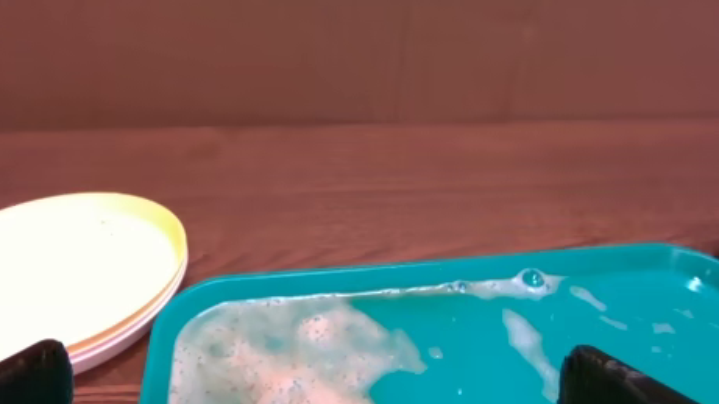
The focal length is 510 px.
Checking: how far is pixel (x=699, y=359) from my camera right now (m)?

0.33

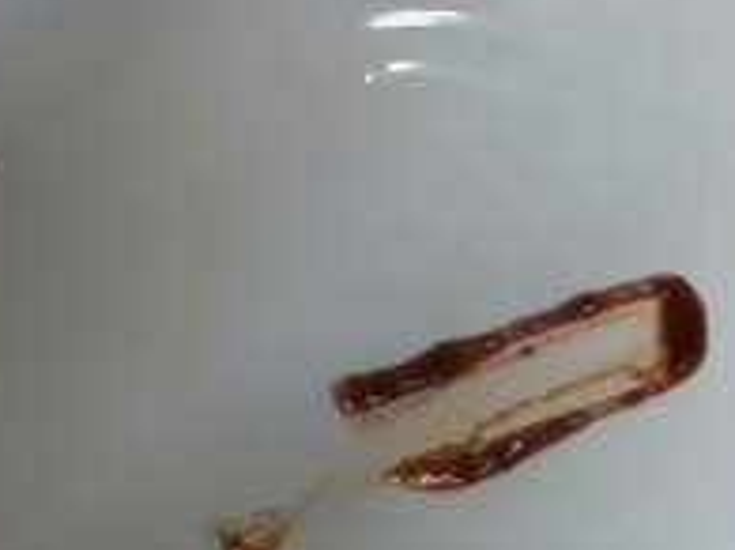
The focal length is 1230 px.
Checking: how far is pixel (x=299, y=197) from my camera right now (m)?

0.17

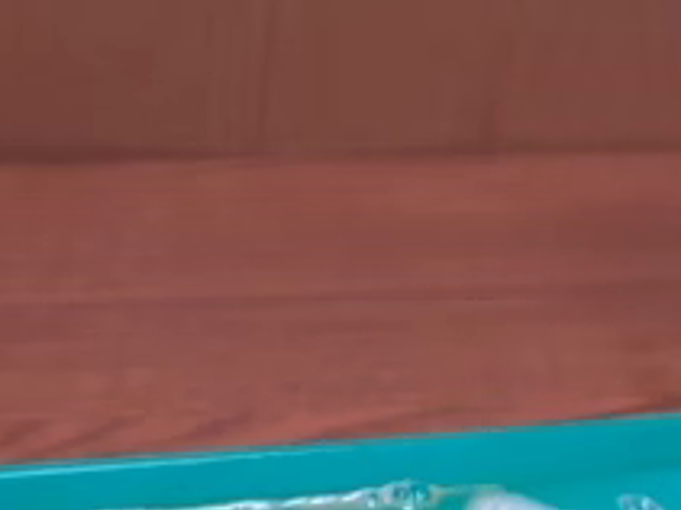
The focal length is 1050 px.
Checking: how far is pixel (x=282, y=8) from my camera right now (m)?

0.61

